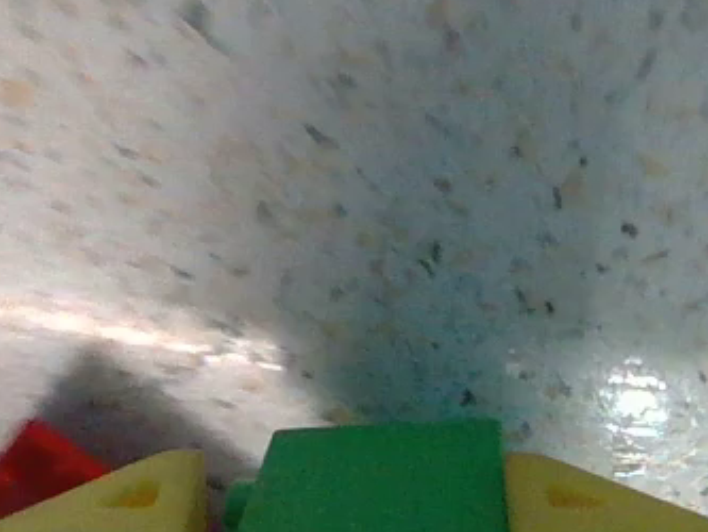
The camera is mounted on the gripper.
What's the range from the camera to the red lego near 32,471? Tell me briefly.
Depth: 117 mm.
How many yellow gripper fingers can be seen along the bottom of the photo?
Two
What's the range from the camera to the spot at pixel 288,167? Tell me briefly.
The spot at pixel 288,167 sits about 106 mm away.
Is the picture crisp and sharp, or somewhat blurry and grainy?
Somewhat blurry and grainy
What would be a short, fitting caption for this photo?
Gripper holding a green block above a speckled floor
